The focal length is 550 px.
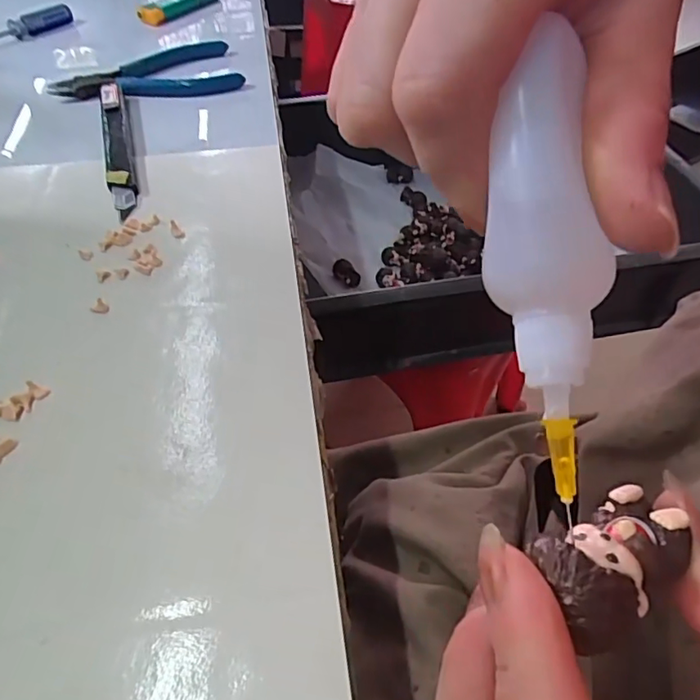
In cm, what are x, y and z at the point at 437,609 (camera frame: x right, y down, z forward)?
(3.8, 11.4, 24.3)

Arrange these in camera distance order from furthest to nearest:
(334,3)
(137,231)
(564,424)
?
(334,3), (137,231), (564,424)

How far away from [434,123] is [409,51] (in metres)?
0.015

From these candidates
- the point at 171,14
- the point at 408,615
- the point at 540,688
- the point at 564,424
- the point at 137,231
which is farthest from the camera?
the point at 171,14

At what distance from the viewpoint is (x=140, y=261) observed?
0.267 m

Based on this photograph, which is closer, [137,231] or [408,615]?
[408,615]

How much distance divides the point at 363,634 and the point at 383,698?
0.118ft

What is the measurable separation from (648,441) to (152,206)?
10.23 inches

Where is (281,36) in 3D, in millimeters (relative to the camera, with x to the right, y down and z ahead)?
(-218, -1002, 1768)

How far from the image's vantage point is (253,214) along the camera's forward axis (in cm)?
30.2

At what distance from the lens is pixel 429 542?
0.268 m

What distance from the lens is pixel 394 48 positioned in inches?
4.78

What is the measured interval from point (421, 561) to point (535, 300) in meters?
0.192

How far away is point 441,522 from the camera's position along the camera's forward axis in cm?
27.7

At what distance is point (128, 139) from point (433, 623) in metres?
0.313

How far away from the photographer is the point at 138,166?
12.55 inches

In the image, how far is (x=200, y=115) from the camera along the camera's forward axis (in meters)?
0.365

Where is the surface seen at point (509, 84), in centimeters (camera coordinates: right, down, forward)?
(3.3, -5.4, 11.4)

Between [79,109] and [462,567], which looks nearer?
[462,567]

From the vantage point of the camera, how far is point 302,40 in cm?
181.7

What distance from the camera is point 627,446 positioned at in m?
0.204

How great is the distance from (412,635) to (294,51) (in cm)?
198.8

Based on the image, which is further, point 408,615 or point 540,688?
point 408,615
